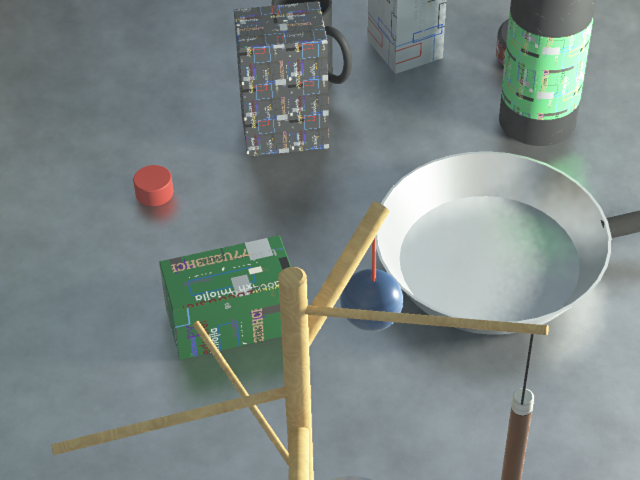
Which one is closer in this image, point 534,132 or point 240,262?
point 240,262

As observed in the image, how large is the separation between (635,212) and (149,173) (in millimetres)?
517

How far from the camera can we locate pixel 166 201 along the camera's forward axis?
5.055 ft

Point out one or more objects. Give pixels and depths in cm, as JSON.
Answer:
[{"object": "cylinder", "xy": [153, 185], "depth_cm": 152.6}, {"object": "pan", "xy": [496, 238], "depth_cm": 149.3}]

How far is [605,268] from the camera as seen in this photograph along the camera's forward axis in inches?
55.42

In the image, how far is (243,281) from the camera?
136.3 centimetres

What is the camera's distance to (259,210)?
1532 mm

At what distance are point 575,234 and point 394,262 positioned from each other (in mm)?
195

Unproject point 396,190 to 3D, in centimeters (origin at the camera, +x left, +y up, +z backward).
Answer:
(-8.0, 5.2, -149.0)

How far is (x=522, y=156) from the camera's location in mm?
1518

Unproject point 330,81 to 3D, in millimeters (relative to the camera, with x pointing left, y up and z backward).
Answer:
(-12, 182, -1634)

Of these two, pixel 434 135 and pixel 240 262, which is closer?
pixel 240 262

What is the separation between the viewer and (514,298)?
4.714 ft

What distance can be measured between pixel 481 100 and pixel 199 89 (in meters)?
0.330

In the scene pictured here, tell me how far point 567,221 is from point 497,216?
0.242 feet

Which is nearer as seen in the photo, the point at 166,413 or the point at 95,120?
the point at 166,413

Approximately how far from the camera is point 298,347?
2.871ft

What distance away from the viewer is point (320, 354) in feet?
4.584
